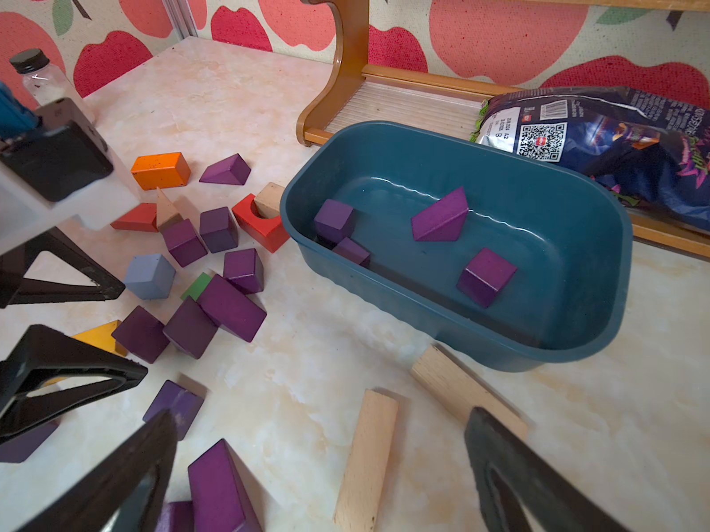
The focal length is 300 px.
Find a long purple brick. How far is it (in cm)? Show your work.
Position in the image: (219, 483)
Opposite edges: (192, 504), (243, 484)
Apparent span = sqrt((243 - 192)^2 + (504 - 484)^2) = 55 px
Physical span: about 3.4 cm
Distance from the camera = focal length * physical span / apparent span = 300 * 3.4 / 55 = 18.5 cm
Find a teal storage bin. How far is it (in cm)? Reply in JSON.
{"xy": [581, 322], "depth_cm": 20.2}
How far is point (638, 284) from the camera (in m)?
0.250
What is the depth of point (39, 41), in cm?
52.4
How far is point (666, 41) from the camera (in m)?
0.315
